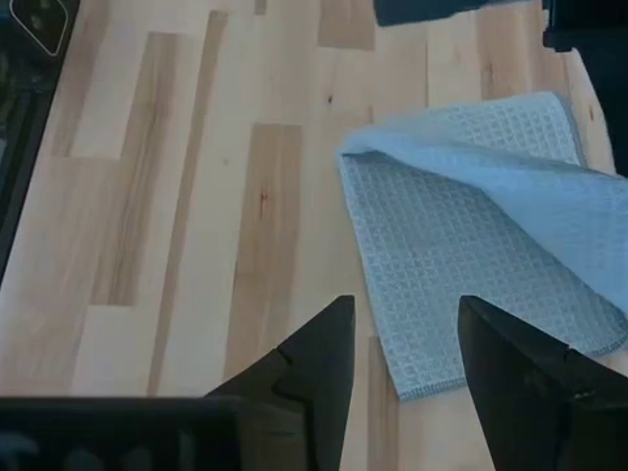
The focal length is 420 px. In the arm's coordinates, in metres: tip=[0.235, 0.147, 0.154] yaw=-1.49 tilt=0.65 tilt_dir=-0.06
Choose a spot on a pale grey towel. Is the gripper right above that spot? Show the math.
Pale grey towel: at (496, 249)
Going straight down, the gripper lands at: (356, 341)
Gap right in the picture: about 0.100 m
Gap up in the picture: about 0.064 m
Picture right, in the arm's axes = (cos(yaw), sin(yaw)) = (cos(-1.49), sin(-1.49)) = (0.081, -0.997)
Picture up, in the arm's axes = (-sin(yaw), cos(yaw)) = (0.997, 0.081)
Move = gap right * picture right + gap up * picture up = 0.100 * (0.081, -0.997) + 0.064 * (0.997, 0.081) = (0.072, -0.095) m
Goal = tip + move = (0.235, 0.147) + (0.072, -0.095) = (0.307, 0.052) m
Length of the move = sqrt(0.072^2 + (-0.095)^2) = 0.119 m
Lined up (within 0.02 m)? 0.119 >= 0.02, so no
